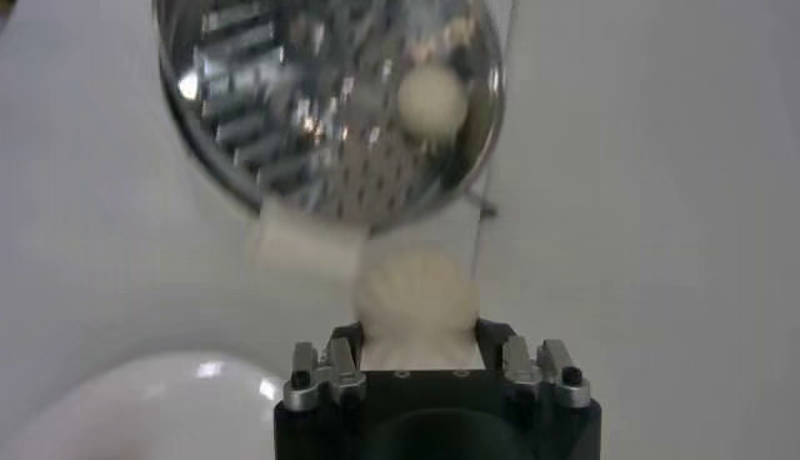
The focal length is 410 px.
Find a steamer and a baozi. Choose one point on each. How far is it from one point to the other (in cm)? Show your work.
Steamer: pixel (328, 108), depth ≈ 39.1 cm
Baozi: pixel (415, 294), depth ≈ 23.3 cm
Difference in the image plane ≈ 17.4 cm
Depth difference = 39.1 - 23.3 = 15.8 cm
Distance = √(difference in the image plane² + depth difference²) = √(17.4² + 15.8²) = 23.5 cm
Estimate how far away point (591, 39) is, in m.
0.686
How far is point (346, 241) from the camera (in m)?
0.331
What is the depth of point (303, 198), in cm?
37.1
